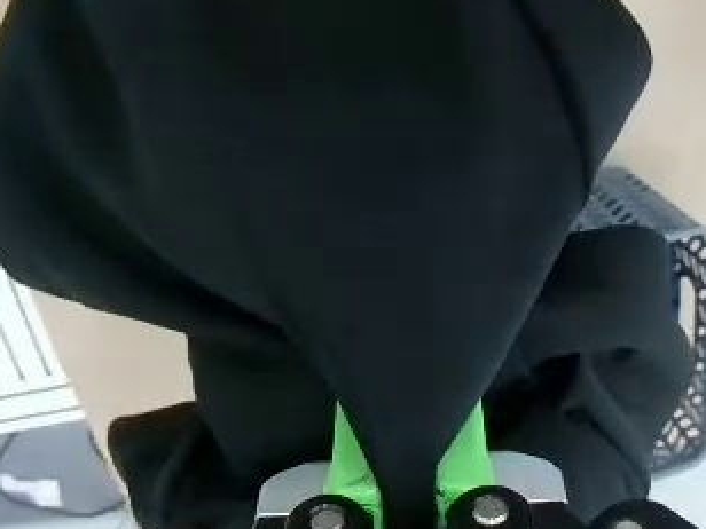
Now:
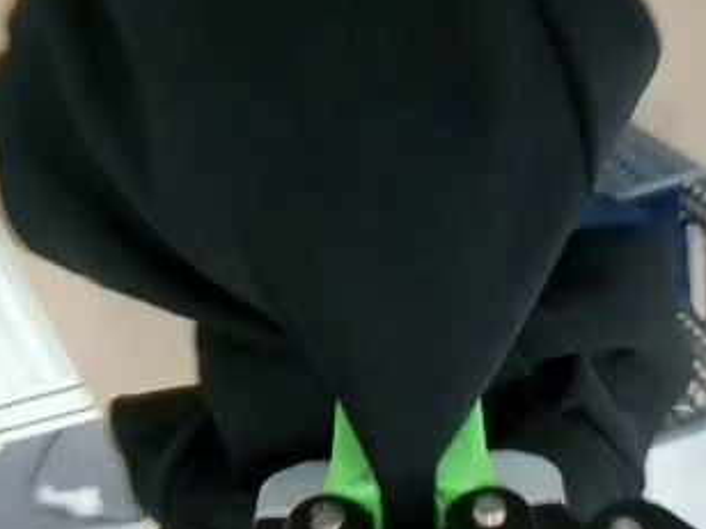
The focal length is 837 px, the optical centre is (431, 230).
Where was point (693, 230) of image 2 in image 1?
[687, 282]
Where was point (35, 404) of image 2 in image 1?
[17, 401]
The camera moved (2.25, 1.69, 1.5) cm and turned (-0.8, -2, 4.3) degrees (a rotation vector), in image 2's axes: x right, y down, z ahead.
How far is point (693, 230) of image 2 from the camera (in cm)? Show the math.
Match in image 1: (687, 282)
Lens distortion: too large to triangulate
Depth ~ 56.6 cm
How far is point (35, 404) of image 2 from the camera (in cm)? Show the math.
Match in image 1: (17, 401)
Lens distortion: too large to triangulate
Depth ~ 77.7 cm
